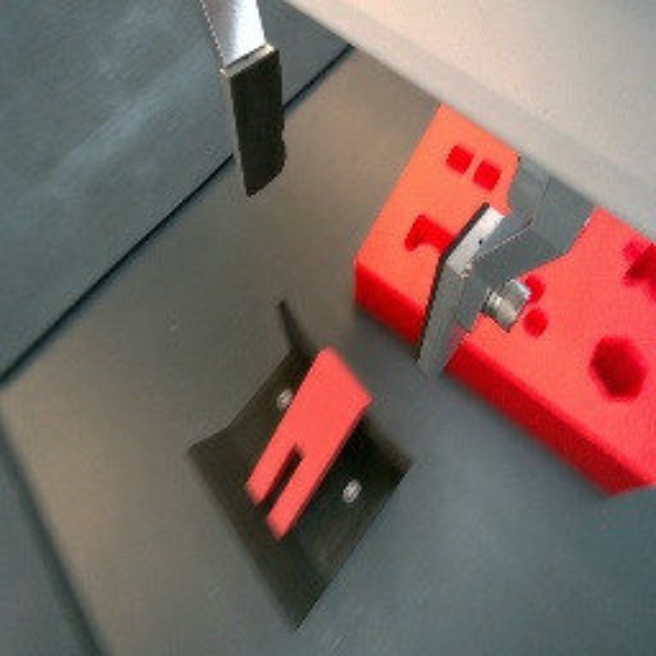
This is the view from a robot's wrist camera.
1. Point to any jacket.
Jacket not found.
